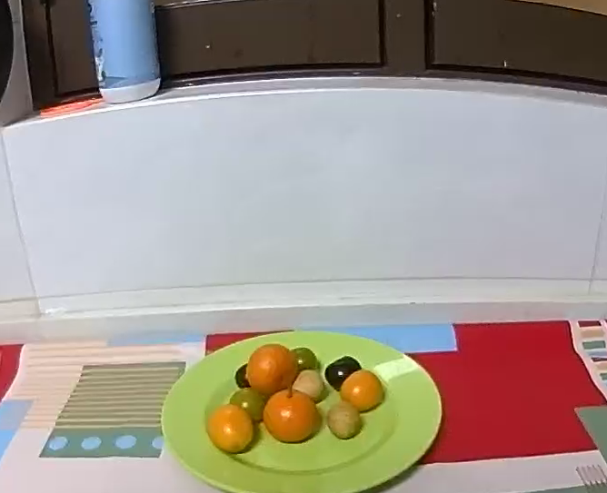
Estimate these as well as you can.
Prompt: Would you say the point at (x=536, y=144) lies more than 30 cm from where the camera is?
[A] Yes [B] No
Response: A

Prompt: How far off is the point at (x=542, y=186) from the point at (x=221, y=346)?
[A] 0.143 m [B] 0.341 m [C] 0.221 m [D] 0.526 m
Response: B

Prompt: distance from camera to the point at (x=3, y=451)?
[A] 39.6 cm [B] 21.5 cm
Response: A

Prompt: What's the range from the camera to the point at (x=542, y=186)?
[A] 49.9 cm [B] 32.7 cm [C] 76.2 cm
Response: A

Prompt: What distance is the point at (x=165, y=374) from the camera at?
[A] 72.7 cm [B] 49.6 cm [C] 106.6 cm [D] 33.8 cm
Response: B

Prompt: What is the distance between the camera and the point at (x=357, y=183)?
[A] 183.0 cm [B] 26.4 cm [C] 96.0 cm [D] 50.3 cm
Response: D

